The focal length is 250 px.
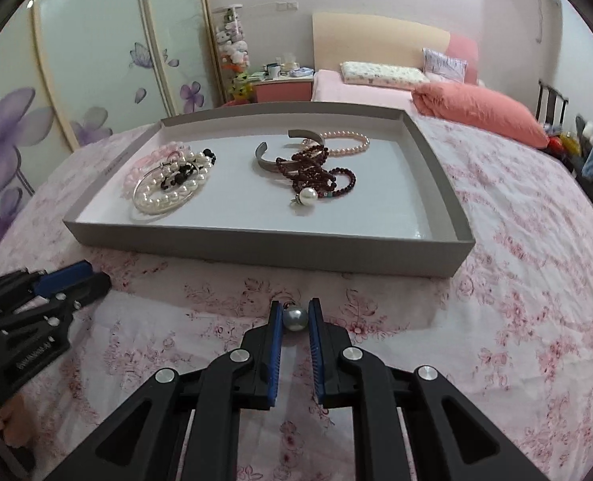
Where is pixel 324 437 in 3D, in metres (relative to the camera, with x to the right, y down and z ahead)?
(0.013, 0.090, 0.085)

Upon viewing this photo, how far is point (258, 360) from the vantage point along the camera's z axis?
3.01 inches

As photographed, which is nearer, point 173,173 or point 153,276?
point 153,276

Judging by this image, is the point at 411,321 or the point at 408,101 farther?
the point at 408,101

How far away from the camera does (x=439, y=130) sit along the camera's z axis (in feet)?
0.918

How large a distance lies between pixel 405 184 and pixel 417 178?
0.015 metres

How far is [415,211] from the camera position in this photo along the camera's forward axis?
17.2 centimetres

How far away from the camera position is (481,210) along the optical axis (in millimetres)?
172

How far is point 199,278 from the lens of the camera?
0.482 feet

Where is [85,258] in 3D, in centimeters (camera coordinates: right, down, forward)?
(-19.8, 1.5, 16.6)

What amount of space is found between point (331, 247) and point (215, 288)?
74 mm

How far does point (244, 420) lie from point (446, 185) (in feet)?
0.617

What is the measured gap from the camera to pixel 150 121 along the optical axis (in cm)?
115.5

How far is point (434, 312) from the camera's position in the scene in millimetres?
121

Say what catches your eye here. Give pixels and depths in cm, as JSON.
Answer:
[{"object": "grey pearl bead", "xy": [295, 318], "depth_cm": 11.6}]

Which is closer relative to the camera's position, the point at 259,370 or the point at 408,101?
the point at 259,370

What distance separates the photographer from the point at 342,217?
172 mm

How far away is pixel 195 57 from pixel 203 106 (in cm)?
44.5
